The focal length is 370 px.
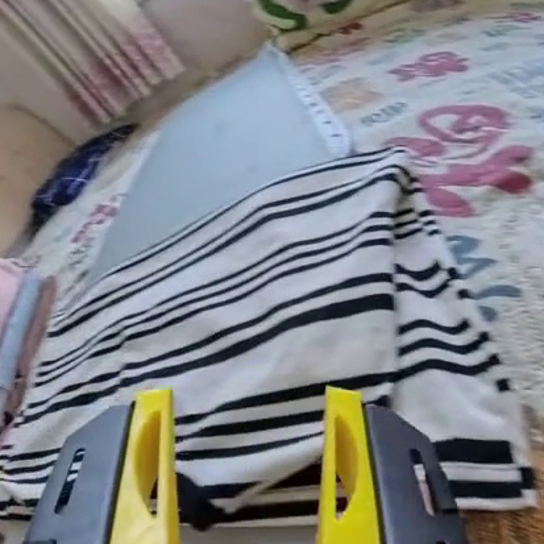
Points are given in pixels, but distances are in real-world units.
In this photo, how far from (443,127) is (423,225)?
0.329m

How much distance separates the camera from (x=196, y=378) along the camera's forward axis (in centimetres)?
48.5

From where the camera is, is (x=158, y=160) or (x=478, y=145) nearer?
(x=478, y=145)

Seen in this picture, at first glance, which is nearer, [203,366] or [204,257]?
[203,366]

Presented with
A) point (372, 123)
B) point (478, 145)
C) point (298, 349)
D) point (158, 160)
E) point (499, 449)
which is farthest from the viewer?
point (158, 160)

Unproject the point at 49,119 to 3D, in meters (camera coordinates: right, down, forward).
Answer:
(-1.972, -1.567, 3.090)

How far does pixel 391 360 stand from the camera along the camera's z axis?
1.203 ft

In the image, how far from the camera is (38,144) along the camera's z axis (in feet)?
9.639

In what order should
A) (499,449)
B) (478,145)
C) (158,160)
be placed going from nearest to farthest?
(499,449) → (478,145) → (158,160)

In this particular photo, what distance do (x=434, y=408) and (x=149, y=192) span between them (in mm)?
1199

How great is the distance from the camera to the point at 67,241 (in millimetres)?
1589

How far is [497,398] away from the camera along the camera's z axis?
31.0 cm

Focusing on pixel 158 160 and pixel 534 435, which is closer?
pixel 534 435

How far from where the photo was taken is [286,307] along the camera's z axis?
1.585ft

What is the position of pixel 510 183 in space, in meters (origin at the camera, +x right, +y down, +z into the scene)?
(0.369, -0.164, 0.536)

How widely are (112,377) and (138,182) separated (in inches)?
43.14

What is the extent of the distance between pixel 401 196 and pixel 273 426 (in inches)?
16.61

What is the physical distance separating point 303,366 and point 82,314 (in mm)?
656

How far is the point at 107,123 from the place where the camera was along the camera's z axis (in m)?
3.060

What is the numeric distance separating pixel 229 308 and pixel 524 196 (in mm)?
485

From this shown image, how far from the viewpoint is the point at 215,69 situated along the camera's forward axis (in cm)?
287.4

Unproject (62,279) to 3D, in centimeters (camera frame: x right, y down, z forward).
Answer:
(-78.6, -1.4, 129.9)

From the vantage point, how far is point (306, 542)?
27.2 centimetres
